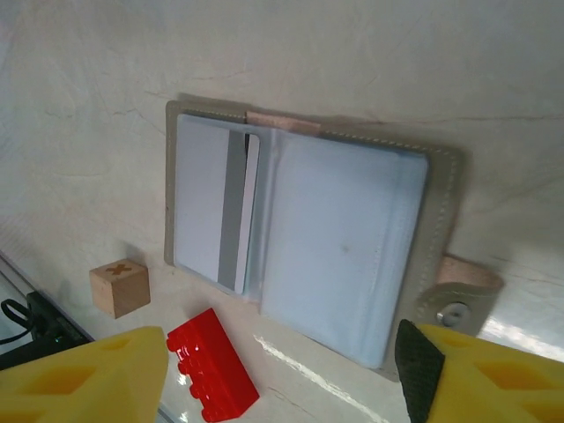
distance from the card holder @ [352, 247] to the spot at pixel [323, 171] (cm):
3
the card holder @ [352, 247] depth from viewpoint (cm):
14
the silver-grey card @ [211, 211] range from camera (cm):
19
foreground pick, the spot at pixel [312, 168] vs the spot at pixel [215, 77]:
spot at pixel [312, 168]
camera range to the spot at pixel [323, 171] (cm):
14
